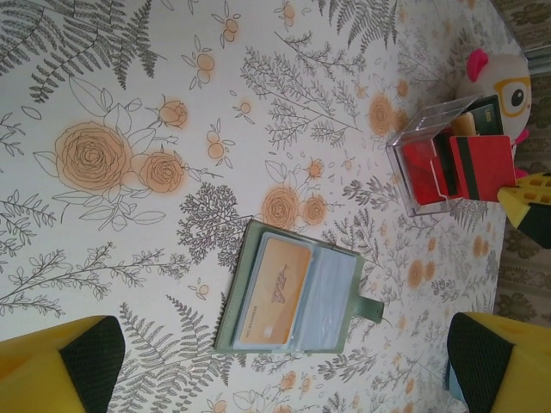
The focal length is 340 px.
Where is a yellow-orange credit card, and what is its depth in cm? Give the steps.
Pixel: (286, 260)
Endpoints: (262, 343), (290, 241)
Size in the image = sqrt((290 - 262)^2 + (343 - 241)^2) = 106 px
Real size ≈ 8.8 cm
Distance = focal length * real size / size in the image = 340 * 8.8 / 106 = 28.2 cm
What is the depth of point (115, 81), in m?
0.197
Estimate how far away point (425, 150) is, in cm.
37.3
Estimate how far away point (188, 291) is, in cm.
23.9
